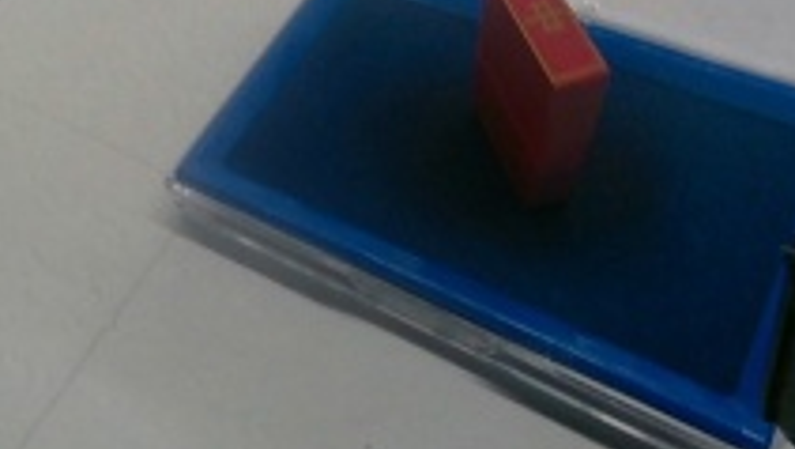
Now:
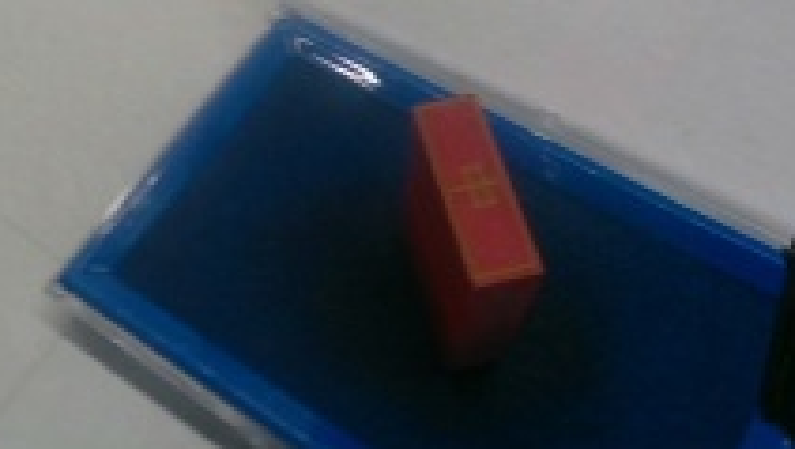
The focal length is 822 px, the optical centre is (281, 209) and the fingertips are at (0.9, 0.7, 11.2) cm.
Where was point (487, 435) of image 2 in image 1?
[569, 258]
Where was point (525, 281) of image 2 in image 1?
[596, 80]
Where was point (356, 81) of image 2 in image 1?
out of view
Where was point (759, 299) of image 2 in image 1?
[788, 131]
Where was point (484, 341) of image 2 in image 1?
[559, 170]
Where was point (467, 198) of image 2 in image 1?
[539, 26]
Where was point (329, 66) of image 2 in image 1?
out of view
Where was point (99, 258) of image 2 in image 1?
[208, 153]
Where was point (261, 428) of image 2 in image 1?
[368, 275]
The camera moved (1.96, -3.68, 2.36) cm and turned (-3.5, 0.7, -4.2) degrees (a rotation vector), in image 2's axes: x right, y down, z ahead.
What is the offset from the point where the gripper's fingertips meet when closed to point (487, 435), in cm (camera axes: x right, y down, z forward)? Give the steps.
Same point in image 1: (569, 258)
Lens distortion: small
Without the rotation = (569, 258) rotated by (3.5, -0.7, 4.2) degrees = (555, 228)
Shift in y = 228 - 435 = -207 px
Pixels from centre = 228 - 209 = 19 px
Depth = (focal length * move down - pixels from centre * move ahead) / shift = (822 * (-3.68) - 19 * 2.36) / (-207) = (-3024.96 - 44.84) / (-207) = -3069.8 / (-207) = 14.8 cm
Right of the camera = (x - centre x) * depth / focal length = (487 - 281) * 14.8 / 822 = 3.7 cm
Down from the camera = (y - centre y) * depth / focal length = (435 - 209) * 14.8 / 822 = 4.1 cm
Offset = (right, down, depth) - fingertips = (3.7, 4.1, 14.8) - (0.9, 0.7, 11.2) = (2.8, 3.4, 3.6) cm
Between the fingers? no
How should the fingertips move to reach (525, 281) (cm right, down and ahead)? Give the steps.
Same point in image 1: (596, 80)
Lens distortion: small
Without the rotation = (596, 80) rotated by (3.5, -0.7, 4.2) degrees = (598, 52)
Shift in y = 52 - 281 = -229 px
Pixels from centre = 52 - 209 = -157 px
Depth = (focal length * move down - pixels from centre * move ahead) / shift = (822 * (-3.68) - (-157) * 2.36) / (-229) = (-3024.96 - (-370.52)) / (-229) = -2654.44 / (-229) = 11.6 cm
Right of the camera = (x - centre x) * depth / focal length = (525 - 281) * 11.6 / 822 = 3.4 cm
Down from the camera = (y - centre y) * depth / focal length = (281 - 209) * 11.6 / 822 = 1.0 cm
Offset = (right, down, depth) - fingertips = (3.4, 1.0, 11.6) - (0.9, 0.7, 11.2) = (2.5, 0.3, 0.4) cm
Between the fingers? maybe
